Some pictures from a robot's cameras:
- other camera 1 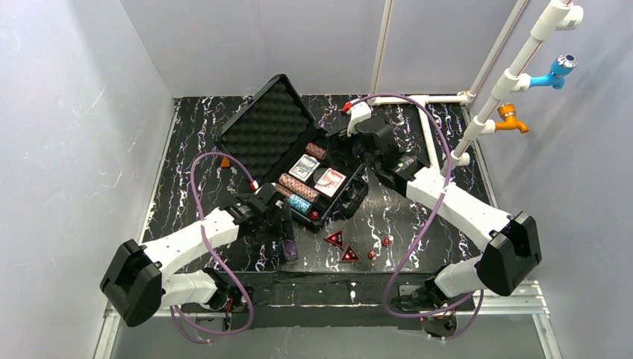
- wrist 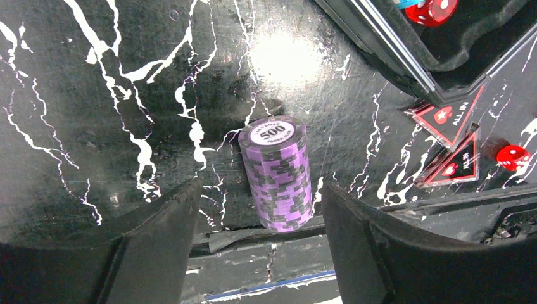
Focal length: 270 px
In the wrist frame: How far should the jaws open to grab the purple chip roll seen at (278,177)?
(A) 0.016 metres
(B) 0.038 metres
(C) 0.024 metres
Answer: B
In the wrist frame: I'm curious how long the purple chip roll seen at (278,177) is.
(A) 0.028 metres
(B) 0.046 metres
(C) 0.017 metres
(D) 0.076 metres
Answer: D
